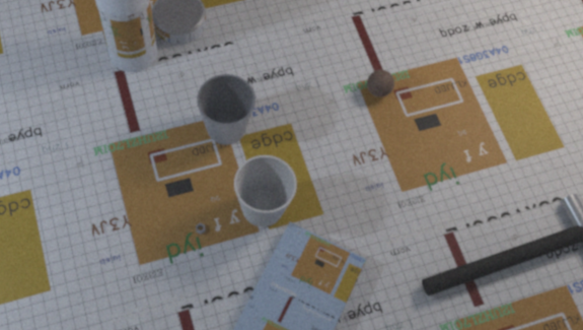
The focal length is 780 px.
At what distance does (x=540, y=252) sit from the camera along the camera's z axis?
112.0cm

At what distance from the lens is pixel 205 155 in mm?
1168

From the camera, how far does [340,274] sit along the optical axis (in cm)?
108.6

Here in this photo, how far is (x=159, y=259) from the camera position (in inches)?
43.11

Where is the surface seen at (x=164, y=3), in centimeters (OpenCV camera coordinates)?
(-20.2, -25.7, 123.7)

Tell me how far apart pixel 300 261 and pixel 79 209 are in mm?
327

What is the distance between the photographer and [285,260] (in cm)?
108.8

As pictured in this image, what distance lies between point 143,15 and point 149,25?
0.038 metres

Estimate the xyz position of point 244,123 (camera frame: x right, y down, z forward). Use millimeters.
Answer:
(-67, -60, 1120)

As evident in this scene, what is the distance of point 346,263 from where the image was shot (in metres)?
1.093

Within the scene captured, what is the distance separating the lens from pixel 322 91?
1230mm

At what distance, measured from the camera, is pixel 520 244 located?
1.147 m

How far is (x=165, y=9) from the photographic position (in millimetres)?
1232

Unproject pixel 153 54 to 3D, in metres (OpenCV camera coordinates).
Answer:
(-0.216, -0.173, 1.215)
